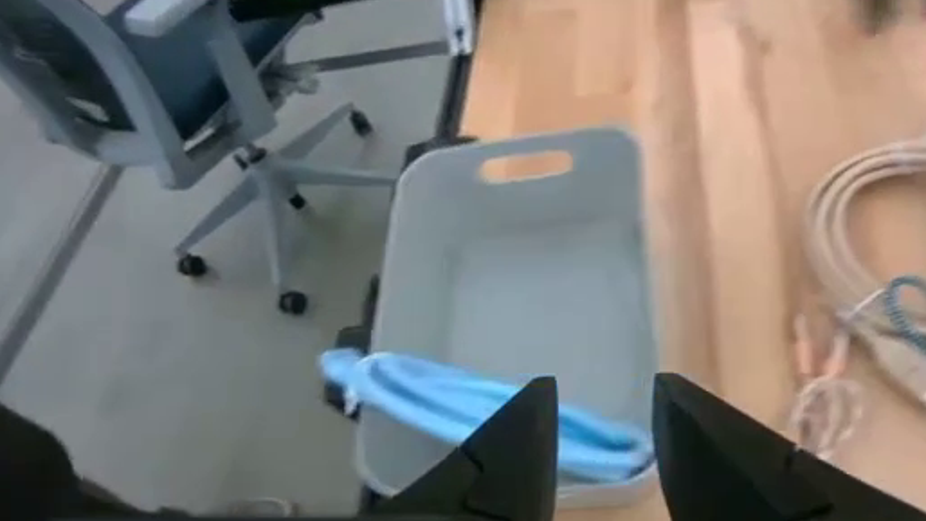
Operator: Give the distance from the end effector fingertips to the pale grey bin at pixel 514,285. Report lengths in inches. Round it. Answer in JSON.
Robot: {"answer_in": 11}
